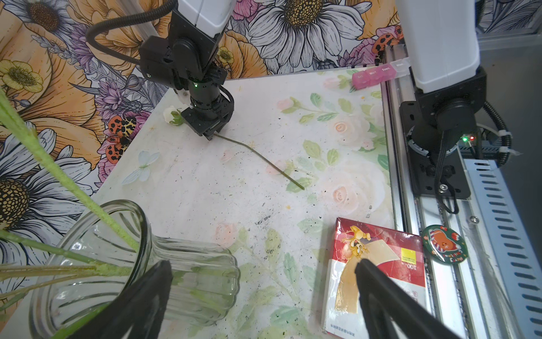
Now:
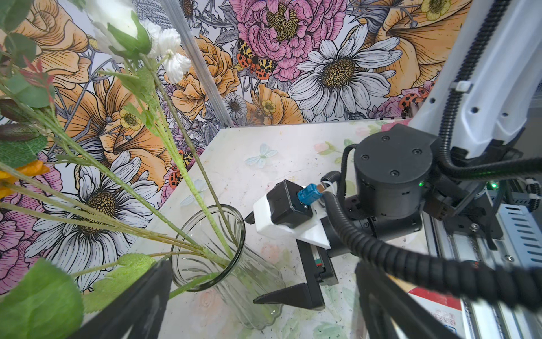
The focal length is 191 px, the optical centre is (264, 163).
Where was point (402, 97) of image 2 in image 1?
[376, 39]
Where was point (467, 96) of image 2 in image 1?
moved
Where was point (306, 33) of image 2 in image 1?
out of view
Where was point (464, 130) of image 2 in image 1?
moved
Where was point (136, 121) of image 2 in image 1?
[34, 79]
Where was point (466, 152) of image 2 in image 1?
moved
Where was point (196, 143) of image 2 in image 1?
[139, 105]
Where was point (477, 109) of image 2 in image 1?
moved
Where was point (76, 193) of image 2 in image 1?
out of view
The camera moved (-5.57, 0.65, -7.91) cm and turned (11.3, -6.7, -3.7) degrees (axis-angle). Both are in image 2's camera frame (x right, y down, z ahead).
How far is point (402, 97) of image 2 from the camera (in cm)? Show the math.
Match in image 1: (376, 39)
Lens distortion: small, but non-square pixels can throw off triangulation
Depth by eye ≈ 60.4 cm
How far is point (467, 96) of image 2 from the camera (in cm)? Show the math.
Match in image 1: it moved, so can't triangulate
Depth by eye ≈ 16.9 cm
